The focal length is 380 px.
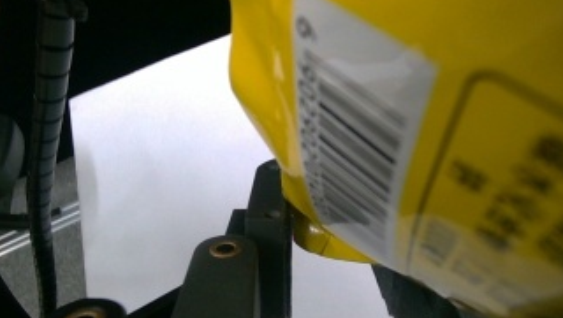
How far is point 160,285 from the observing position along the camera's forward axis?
0.745 ft

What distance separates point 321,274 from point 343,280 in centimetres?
1.3

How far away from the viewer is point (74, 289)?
40.11 inches

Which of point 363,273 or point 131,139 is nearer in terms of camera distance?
point 363,273

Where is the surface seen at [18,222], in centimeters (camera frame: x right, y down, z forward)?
(-79.8, 19.4, 118.6)

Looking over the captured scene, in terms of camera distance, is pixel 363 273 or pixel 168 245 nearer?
pixel 363 273

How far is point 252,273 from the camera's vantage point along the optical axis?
6.9cm

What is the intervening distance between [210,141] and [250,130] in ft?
0.108

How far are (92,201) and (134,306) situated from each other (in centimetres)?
10.3

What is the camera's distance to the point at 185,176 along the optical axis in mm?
284

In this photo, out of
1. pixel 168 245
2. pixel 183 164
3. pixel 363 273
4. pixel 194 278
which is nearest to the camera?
pixel 194 278

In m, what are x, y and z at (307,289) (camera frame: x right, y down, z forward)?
(0.014, 0.071, 0.205)

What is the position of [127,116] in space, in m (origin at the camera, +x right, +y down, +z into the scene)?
(-0.137, -0.037, 0.348)

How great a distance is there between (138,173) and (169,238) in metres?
0.073

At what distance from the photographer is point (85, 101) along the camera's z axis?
378 mm

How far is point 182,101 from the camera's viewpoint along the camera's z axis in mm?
347

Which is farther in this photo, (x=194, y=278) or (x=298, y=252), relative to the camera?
(x=298, y=252)

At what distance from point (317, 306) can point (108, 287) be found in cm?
13.0

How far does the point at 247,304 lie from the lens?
0.061m

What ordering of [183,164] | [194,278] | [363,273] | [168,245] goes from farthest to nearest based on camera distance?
[183,164] > [168,245] > [363,273] > [194,278]

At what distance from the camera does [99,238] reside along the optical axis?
0.263m

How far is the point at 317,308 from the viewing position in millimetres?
197
